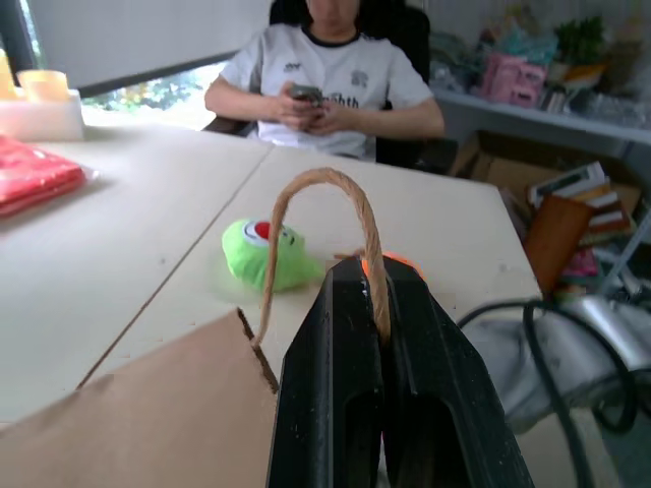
**How far does the camera sit from the white shirt at 326,86? Report lengths in centimeters.**
100 centimeters

**Measure the straight-line distance from the spot at pixel 89,237 to the white shirt at 326,86. Report lengths in centimeters.**
73 centimeters

**Estimate the distance from the camera to the spot at pixel 89,237. Report lengths in centimeters.**
44 centimeters

**How much more distant from the viewpoint is the spot at pixel 333,36 than the spot at pixel 467,370? Report lengths in centimeters.**
91 centimeters

**which is deeper the spot at pixel 259,106 or the spot at pixel 513,342**
The spot at pixel 259,106

**Checking: how far is the spot at pixel 229,109 from my camera right now? Report lengths in centimeters.**
104 centimeters

**Can you measure the spot at pixel 229,109 to the spot at pixel 259,106? Report lengths in centimeters.**
10 centimeters

